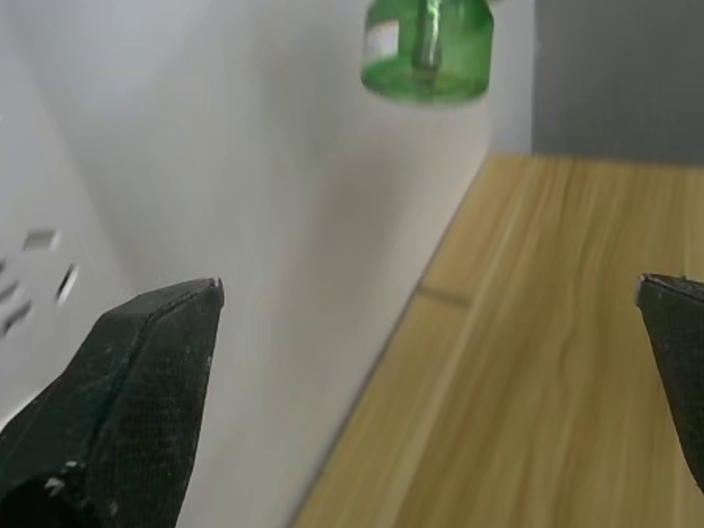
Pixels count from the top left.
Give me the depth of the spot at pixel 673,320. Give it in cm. The spot at pixel 673,320 sits about 9.1 centimeters away.
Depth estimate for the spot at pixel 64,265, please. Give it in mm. It's about 176 millimeters away.
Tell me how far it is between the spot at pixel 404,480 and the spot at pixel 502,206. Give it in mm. My estimate is 278 millimeters.
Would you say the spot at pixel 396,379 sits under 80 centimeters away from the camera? Yep
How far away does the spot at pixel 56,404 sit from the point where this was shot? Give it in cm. Approximately 6.7 centimeters.
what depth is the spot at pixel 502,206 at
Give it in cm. 54.6 centimeters from the camera.
